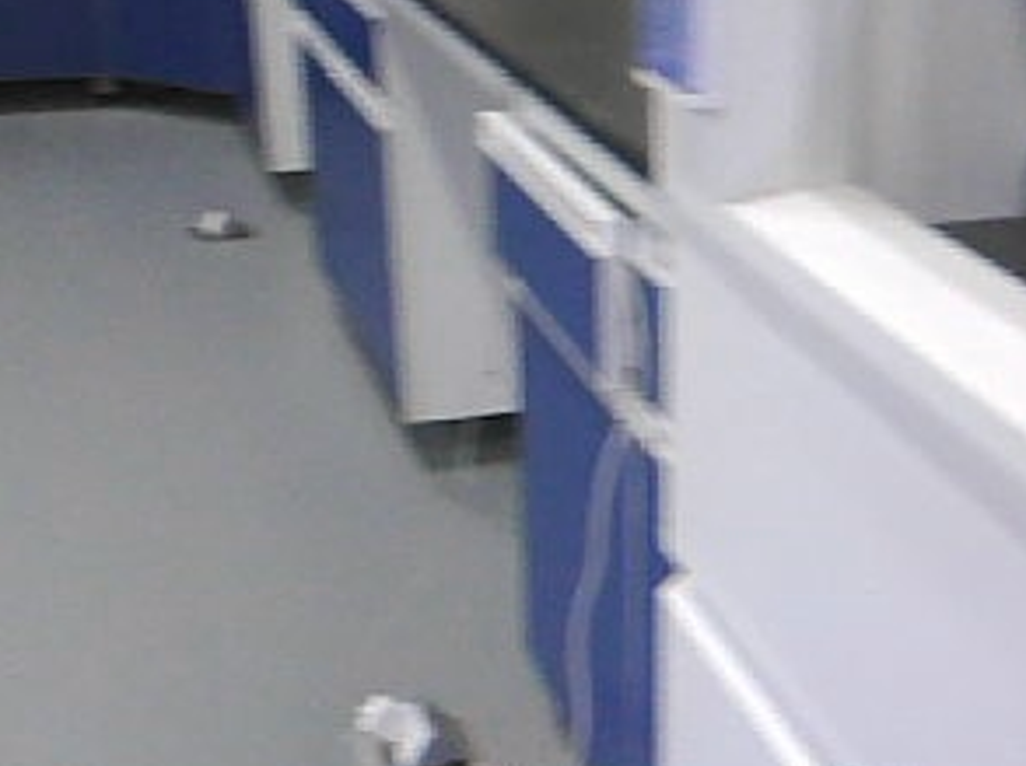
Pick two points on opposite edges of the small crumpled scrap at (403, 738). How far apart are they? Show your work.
Physical span ≈ 10.3 cm
Endpoints: (358, 759), (447, 718)
Span in the image = √((447 - 358)² + (759 - 718)²) = 98 px
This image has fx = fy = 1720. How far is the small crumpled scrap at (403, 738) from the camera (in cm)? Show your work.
Distance = focal length · physical span / span in the image = 1720 · 10.3 / 98 = 180.8 cm
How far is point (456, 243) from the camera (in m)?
2.326
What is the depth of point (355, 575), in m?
2.188
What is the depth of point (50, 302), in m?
3.055
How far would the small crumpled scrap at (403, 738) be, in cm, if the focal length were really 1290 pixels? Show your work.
Distance = focal length · physical span / span in the image = 1290 · 10.3 / 98 = 135.6 cm
